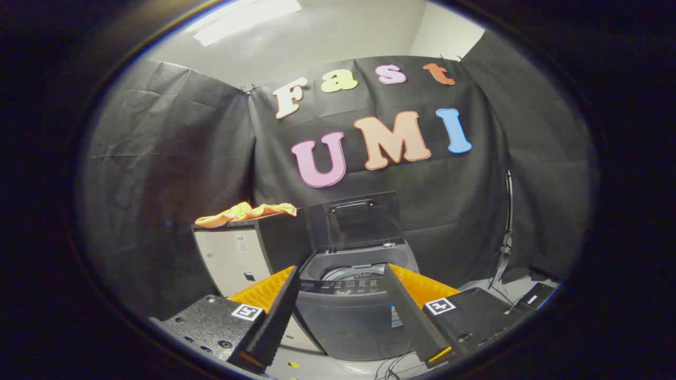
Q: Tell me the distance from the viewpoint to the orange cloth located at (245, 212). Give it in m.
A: Estimated at 0.458 meters.
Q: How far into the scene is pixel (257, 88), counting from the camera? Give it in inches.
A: Its depth is about 37.9 inches.
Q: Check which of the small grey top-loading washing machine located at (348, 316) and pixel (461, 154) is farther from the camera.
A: My answer is pixel (461, 154).
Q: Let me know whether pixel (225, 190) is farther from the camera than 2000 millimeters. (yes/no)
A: No
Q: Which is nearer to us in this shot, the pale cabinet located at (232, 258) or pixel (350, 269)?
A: The pale cabinet located at (232, 258) is nearer the lens.
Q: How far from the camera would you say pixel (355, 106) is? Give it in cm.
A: Pixel (355, 106) sits about 83.0 centimeters away.
